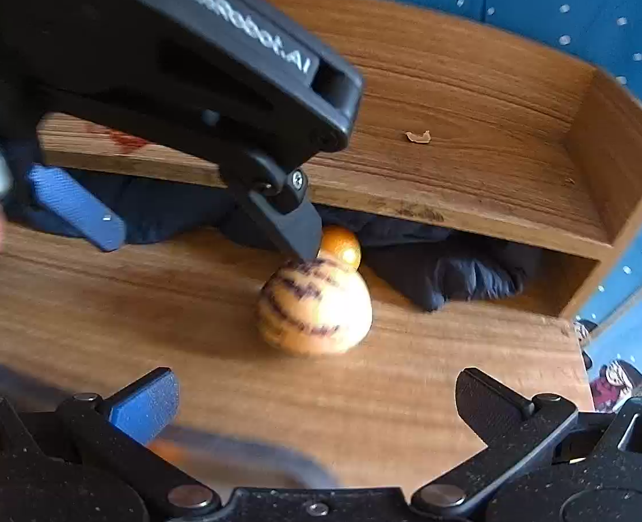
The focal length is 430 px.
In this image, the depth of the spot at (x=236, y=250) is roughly 25.6 cm.
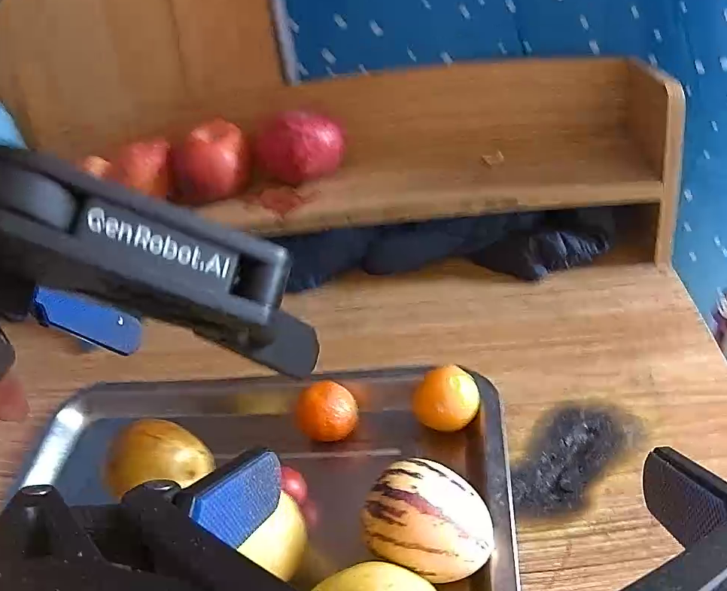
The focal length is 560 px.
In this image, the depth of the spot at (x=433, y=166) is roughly 42.3 cm.
